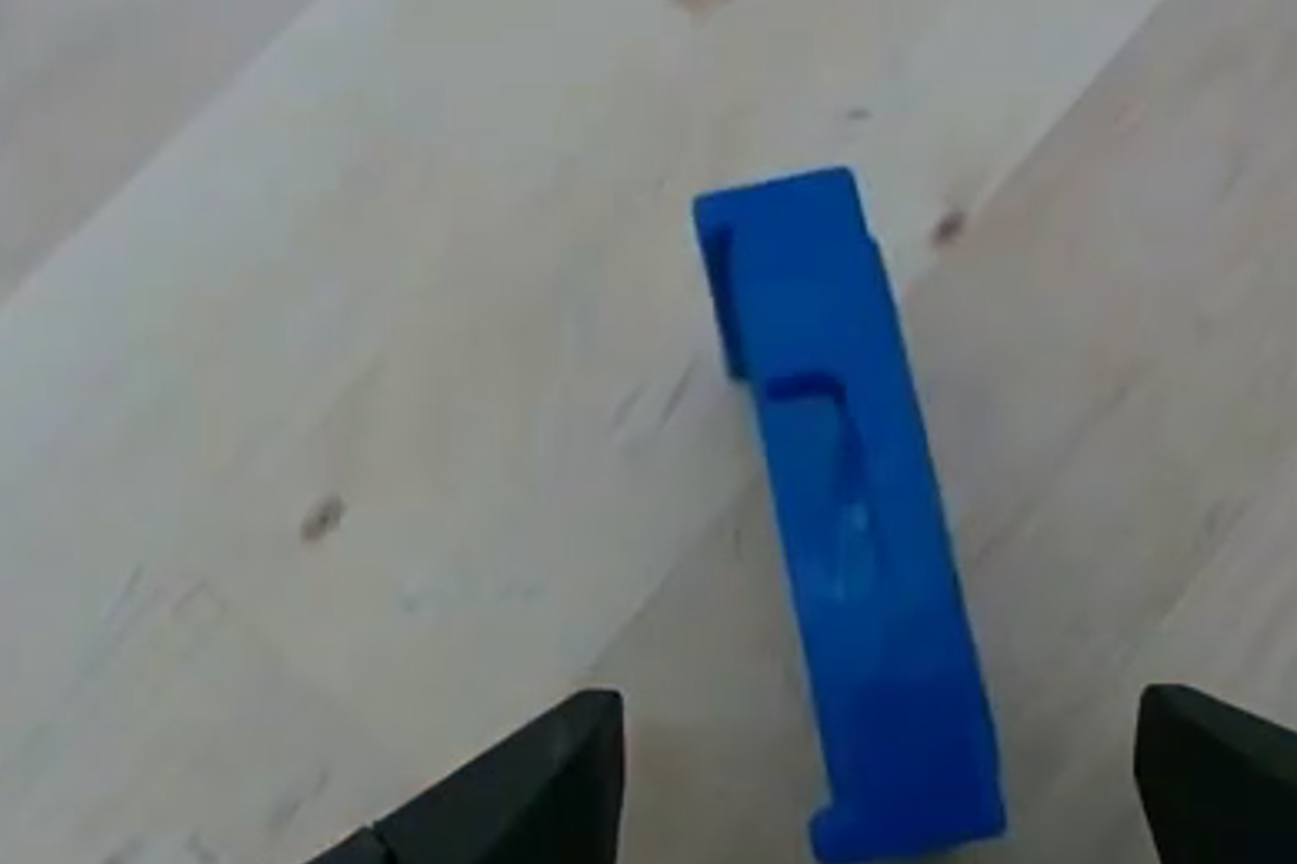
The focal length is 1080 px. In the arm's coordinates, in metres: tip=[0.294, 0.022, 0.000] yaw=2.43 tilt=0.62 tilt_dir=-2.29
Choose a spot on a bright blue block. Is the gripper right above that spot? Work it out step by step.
Bright blue block: at (851, 525)
Spot straight below the gripper: (876, 724)
Error right in the picture ≈ -0.004 m
Error up in the picture ≈ 0.014 m
Picture right, in the arm's axes = (cos(yaw), sin(yaw)) = (cos(2.43), sin(2.43)) = (-0.757, 0.653)
Picture up, in the arm's axes = (-sin(yaw), cos(yaw)) = (-0.653, -0.757)
Move = error right × picture right + error up × picture up = -0.004 × (-0.757, 0.653) + 0.014 × (-0.653, -0.757) = (-0.006, -0.013) m
Goal = tip + move = (0.294, 0.022) + (-0.006, -0.013) = (0.288, 0.009) m
Distance to move = √((-0.006)² + (-0.013)²) = 0.014 m
Lined up (within 0.02 m)? 0.014 < 0.02, so yes
